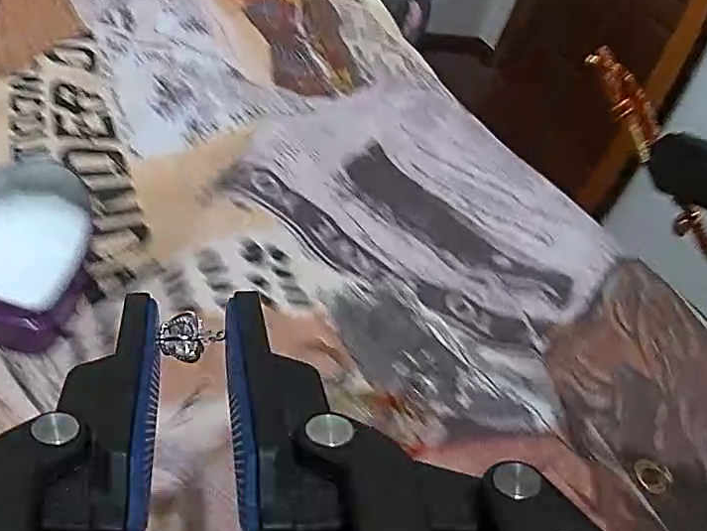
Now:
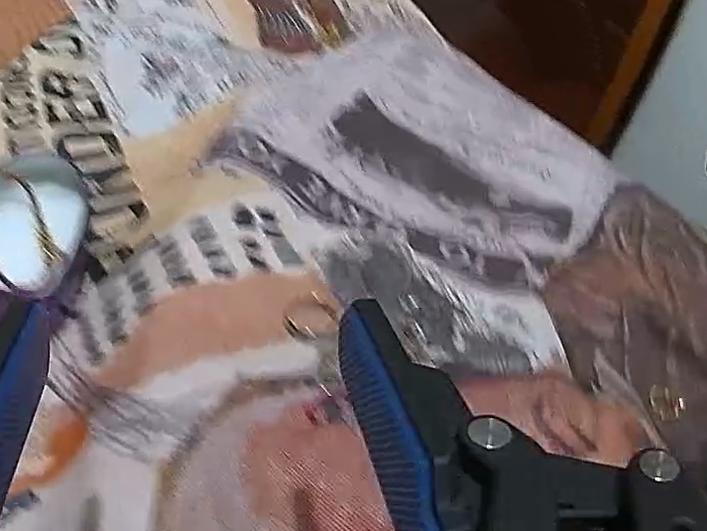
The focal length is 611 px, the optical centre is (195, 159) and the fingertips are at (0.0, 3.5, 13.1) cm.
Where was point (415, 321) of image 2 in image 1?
[423, 375]
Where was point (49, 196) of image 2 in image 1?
[51, 208]
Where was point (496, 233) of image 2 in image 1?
[499, 293]
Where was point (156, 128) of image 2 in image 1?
[164, 152]
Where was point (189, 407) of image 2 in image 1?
[188, 443]
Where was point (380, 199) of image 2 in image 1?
[388, 248]
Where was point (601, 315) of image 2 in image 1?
[595, 385]
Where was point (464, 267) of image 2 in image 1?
[470, 324]
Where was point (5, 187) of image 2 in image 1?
[6, 193]
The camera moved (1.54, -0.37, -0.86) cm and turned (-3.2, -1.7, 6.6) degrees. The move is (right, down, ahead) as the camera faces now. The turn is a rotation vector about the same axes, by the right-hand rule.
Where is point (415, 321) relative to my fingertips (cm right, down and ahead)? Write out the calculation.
Match in image 1: (423, 375)
Lens distortion: too large to triangulate
Estimated depth ≈ 24.1 cm
Right of the camera ≈ 9.3 cm
Down from the camera ≈ 6.9 cm
From the fingertips = (right, down, depth) - fingertips = (9.3, 6.9, 24.1) - (0.0, 3.5, 13.1) = (9.3, 3.4, 11.0) cm
Between the fingers? no
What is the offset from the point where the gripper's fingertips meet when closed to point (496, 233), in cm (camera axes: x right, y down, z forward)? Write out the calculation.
Match in image 1: (499, 293)
Lens distortion: too large to triangulate
Estimated depth ≈ 29.2 cm
Right of the camera ≈ 15.8 cm
Down from the camera ≈ 3.9 cm
From the fingertips = (right, down, depth) - fingertips = (15.8, 3.9, 29.2) - (0.0, 3.5, 13.1) = (15.8, 0.4, 16.1) cm
Between the fingers? no
